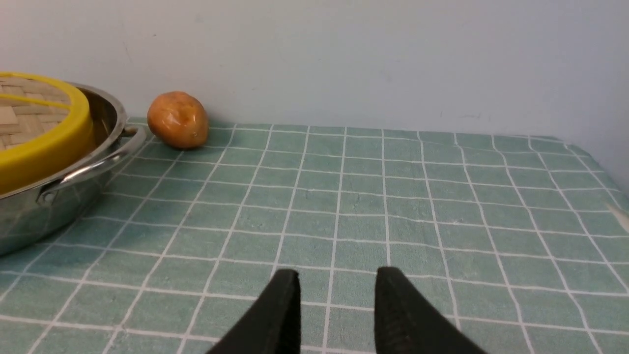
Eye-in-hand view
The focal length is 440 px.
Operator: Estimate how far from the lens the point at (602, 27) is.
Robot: about 49.0 cm
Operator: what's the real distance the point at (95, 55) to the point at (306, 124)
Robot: about 27.6 cm
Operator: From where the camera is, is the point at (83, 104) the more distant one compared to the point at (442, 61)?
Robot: no
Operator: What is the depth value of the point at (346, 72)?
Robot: about 54.4 cm
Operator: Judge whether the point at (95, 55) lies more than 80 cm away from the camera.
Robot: no
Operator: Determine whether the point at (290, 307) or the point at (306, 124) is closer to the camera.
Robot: the point at (290, 307)
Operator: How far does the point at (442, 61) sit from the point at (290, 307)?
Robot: about 48.8 cm
